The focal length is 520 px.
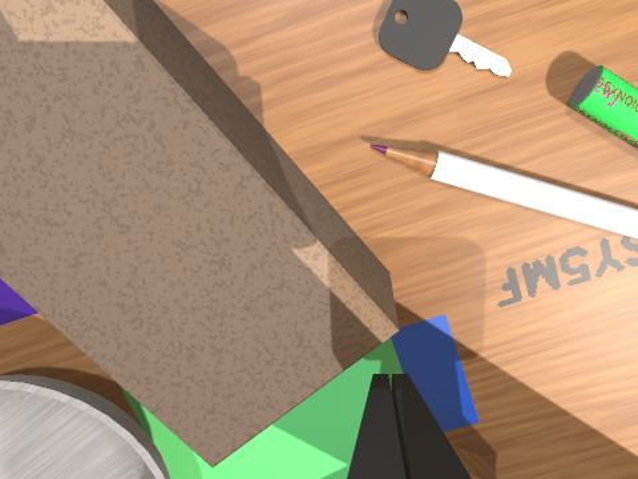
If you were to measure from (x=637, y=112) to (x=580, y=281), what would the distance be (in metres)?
0.061

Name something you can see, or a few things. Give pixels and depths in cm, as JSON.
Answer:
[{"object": "box", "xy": [148, 213], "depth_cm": 13.2}, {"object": "pen", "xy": [538, 194], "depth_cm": 15.9}, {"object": "key", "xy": [433, 36], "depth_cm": 15.3}]

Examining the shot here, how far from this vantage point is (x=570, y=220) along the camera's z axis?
17.0cm

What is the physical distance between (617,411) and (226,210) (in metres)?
0.168

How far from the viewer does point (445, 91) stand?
0.161 m

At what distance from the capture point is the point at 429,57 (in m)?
0.155

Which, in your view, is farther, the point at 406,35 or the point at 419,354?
the point at 419,354

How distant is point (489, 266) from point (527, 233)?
0.017 meters

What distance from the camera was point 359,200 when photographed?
0.174m

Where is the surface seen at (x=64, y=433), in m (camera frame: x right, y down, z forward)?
(-0.096, 0.074, 0.205)

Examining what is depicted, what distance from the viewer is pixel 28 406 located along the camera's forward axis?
0.665 feet

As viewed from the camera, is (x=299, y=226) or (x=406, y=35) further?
(x=406, y=35)

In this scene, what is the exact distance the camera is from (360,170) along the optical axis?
0.171 meters

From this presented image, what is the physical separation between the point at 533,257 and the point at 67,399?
0.161m

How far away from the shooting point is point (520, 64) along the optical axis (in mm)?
157

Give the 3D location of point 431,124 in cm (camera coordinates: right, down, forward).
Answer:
(3.6, -3.7, 16.4)

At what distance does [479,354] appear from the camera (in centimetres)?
18.8

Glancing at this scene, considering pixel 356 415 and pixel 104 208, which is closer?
pixel 104 208
